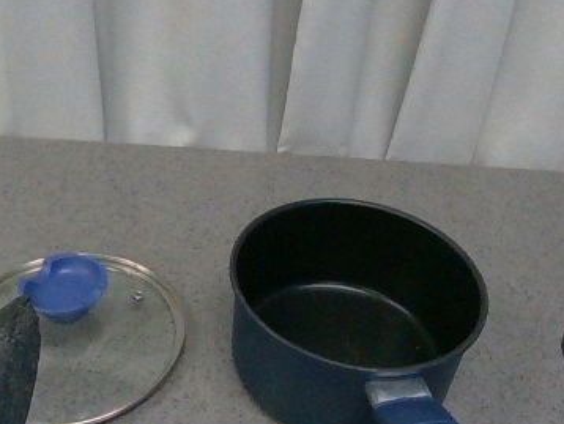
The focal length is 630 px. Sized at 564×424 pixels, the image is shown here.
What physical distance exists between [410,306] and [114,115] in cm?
39.9

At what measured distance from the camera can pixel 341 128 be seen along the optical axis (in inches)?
27.75

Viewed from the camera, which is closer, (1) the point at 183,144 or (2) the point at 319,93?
(2) the point at 319,93

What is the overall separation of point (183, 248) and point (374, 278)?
171mm

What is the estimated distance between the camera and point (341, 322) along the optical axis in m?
0.495

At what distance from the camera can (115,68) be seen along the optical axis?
67.1cm

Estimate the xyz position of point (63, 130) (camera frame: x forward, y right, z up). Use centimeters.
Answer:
(69.5, -24.7, 9.3)

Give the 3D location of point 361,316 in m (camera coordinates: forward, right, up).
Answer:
(0.503, 0.062, -0.082)

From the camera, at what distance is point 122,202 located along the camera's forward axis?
2.000ft

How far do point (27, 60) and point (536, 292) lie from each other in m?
0.546

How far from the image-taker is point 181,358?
0.455m

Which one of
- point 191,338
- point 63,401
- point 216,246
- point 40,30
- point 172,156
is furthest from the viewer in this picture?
point 172,156

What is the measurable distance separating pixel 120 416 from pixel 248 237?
14.7cm

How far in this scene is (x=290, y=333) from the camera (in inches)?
18.87

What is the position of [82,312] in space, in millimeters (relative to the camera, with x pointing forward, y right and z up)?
(419, -136, -69)

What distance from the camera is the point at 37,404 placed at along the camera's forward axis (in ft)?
1.335

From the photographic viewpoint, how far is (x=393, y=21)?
2.121 ft

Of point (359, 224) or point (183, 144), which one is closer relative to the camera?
point (359, 224)

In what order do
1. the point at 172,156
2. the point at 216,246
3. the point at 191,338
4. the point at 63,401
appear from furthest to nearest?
1. the point at 172,156
2. the point at 216,246
3. the point at 191,338
4. the point at 63,401

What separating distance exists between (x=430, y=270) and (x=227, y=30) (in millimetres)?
319

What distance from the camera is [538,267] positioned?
23.38 inches

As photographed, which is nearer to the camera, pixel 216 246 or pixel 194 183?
pixel 216 246

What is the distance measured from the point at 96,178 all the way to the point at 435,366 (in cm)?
41.2
